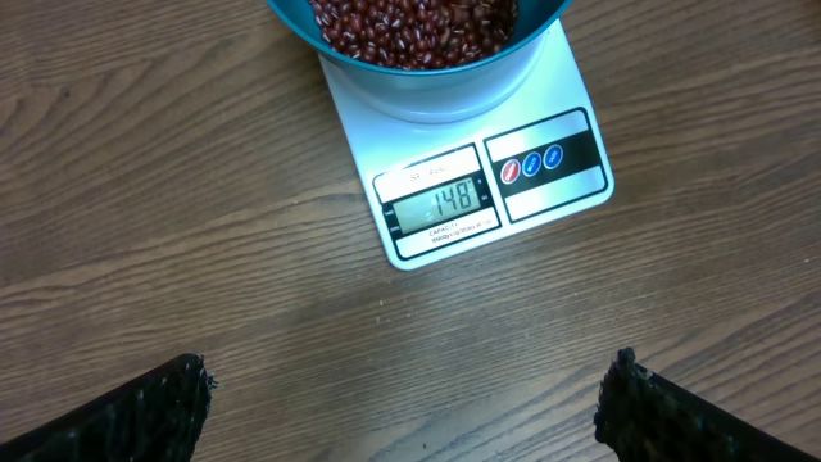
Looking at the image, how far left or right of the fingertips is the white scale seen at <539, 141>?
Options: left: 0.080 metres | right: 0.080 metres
right: 0.080 metres
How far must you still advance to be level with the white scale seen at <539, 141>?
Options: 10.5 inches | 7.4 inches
7.4 inches
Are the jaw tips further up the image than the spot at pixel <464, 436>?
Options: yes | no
yes
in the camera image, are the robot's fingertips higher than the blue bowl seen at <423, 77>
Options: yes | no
no
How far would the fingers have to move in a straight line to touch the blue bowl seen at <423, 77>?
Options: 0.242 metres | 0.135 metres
0.135 metres
